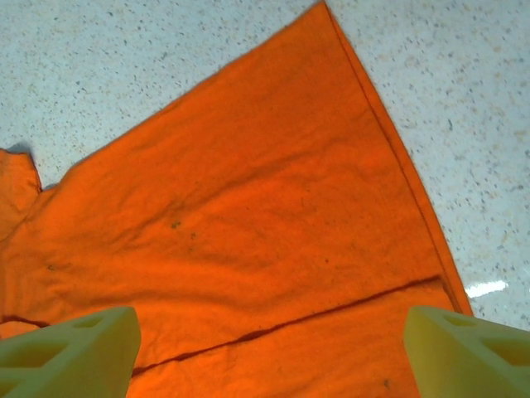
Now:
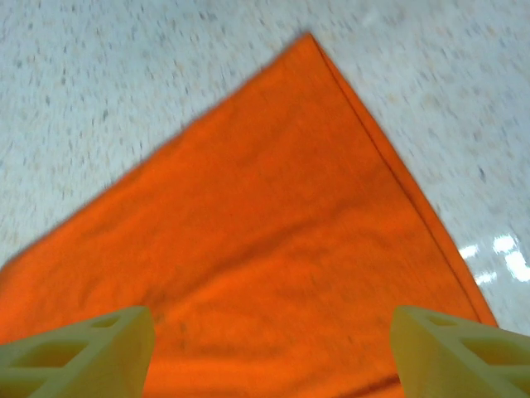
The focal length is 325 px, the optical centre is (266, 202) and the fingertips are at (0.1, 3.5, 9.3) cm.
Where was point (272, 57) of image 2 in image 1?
[294, 19]
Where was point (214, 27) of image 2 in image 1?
out of view
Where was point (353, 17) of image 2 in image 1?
out of view
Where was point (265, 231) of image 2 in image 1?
[270, 157]
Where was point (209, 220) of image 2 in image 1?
[228, 145]
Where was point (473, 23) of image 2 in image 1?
[452, 1]
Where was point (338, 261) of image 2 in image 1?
[324, 188]
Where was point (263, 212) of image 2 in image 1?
[271, 141]
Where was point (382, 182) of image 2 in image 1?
[367, 124]
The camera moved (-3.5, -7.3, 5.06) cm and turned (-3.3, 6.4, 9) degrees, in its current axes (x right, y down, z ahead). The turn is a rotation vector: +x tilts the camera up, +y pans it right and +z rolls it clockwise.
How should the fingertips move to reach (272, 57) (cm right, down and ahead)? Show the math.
In image 1: (294, 19)
Lens distortion: small
Without the rotation = (294, 19) rotated by (3.3, -6.4, -9) degrees = (227, -6)
Parallax in y = -6 - 57 = -63 px
Pixels from centre = -6 - 202 = -208 px
Depth = (focal length * move down - pixels from centre * move ahead) / parallax = (325 * (-7.3) - (-208) * 5.06) / (-63) = (-2372.5 - (-1052.48)) / (-63) = -1320.02 / (-63) = 21.0 cm
Right of the camera = (x - centre x) * depth / focal length = (272 - 266) * 21.0 / 325 = 0.4 cm
Down from the camera = (y - centre y) * depth / focal length = (57 - 202) * 21.0 / 325 = -9.4 cm
From the fingertips = (right, down, depth) - fingertips = (0.4, -9.4, 21.0) - (0.1, 3.5, 9.3) = (0.3, -12.9, 11.7) cm
Between the fingers? no
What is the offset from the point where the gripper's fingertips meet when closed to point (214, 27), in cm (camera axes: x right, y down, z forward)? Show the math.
In image 1: out of view, so can't triangulate
Depth ≈ 20.4 cm
Right of the camera = (x - centre x) * depth / focal length = (214 - 266) * 20.4 / 325 = -3.3 cm
Down from the camera = (y - centre y) * depth / focal length = (27 - 202) * 20.4 / 325 = -11.0 cm
From the fingertips = (right, down, depth) - fingertips = (-3.3, -11.0, 20.4) - (0.1, 3.5, 9.3) = (-3.4, -14.5, 11.1) cm
Between the fingers? no
